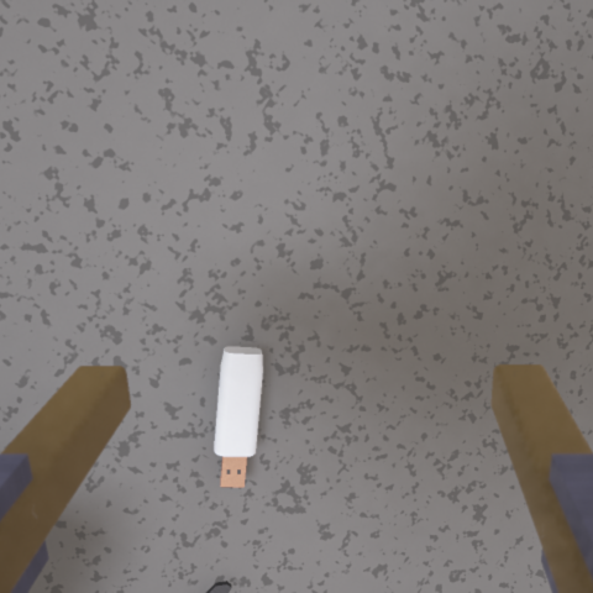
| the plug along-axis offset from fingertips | 8.9 cm |
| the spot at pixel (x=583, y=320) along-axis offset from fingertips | 13.4 cm |
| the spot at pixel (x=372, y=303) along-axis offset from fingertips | 11.7 cm |
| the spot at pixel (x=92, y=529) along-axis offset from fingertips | 8.1 cm |
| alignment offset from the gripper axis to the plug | 3.2 cm left and 5.6 cm down |
